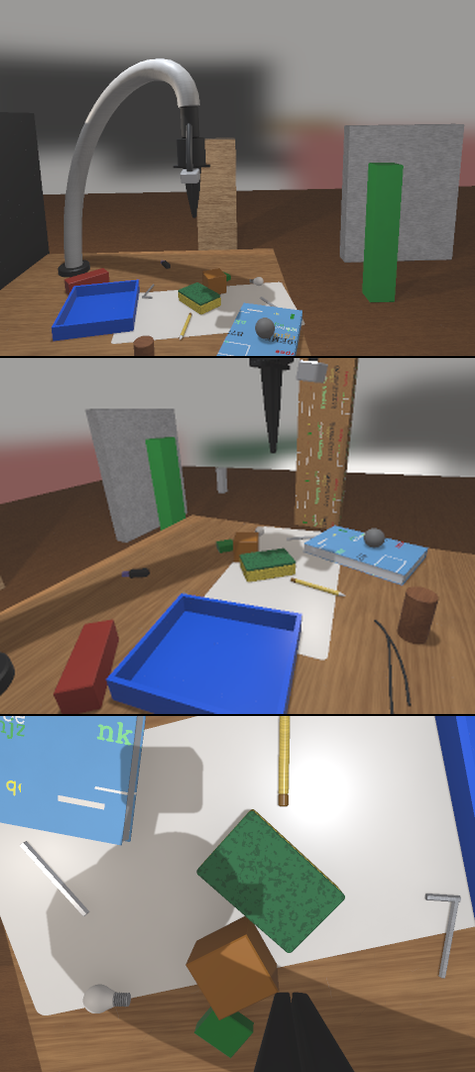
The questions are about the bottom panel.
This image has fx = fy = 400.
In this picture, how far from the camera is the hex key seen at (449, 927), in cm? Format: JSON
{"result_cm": 32.7}

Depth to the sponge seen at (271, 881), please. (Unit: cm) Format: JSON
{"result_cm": 30.0}

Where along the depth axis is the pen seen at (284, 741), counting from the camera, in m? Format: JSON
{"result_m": 0.295}

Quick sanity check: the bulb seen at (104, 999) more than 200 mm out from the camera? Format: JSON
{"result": true}

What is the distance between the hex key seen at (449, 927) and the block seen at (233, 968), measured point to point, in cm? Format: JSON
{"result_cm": 18.3}

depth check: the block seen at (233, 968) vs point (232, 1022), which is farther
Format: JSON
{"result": "point (232, 1022)"}

